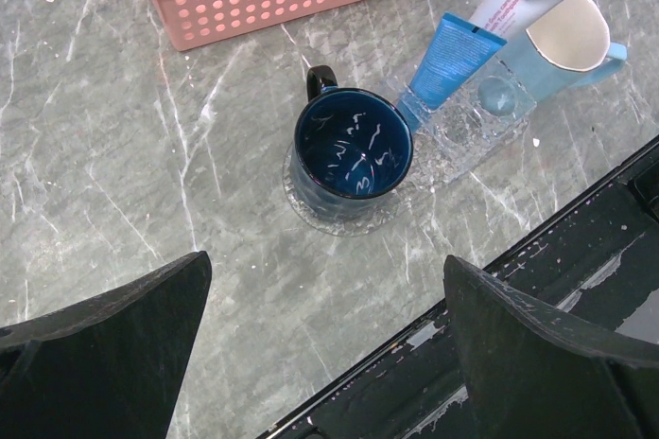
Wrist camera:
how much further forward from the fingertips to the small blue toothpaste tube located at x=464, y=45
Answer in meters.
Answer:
0.186
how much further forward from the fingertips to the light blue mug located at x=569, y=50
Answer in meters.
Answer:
0.270
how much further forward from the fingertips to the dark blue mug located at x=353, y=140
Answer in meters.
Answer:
0.204
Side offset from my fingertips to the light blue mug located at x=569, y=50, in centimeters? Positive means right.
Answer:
21.1
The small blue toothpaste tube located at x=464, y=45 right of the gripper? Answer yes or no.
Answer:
Yes.
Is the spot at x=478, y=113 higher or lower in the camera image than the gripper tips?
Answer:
Higher.
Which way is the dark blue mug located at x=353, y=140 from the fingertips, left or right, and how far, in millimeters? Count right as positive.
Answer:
14
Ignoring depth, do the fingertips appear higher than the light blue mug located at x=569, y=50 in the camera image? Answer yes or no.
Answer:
No.
